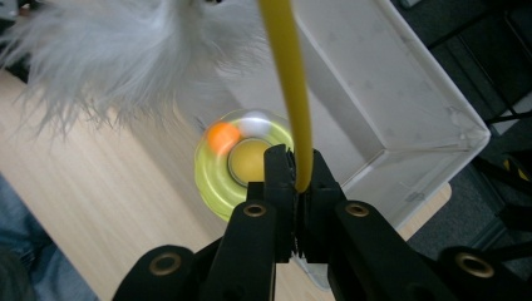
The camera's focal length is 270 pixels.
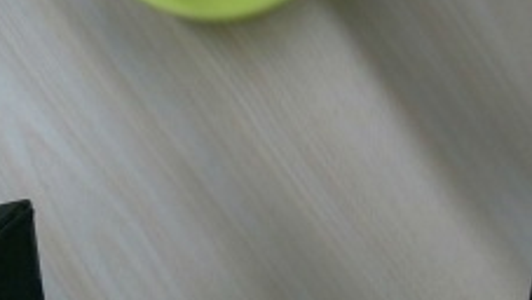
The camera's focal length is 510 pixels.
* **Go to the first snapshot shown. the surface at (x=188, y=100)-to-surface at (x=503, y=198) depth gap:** 84 cm
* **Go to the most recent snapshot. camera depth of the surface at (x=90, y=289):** 19 cm
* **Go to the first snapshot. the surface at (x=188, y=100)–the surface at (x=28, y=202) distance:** 29 cm
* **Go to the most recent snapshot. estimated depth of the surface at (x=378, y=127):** 19 cm
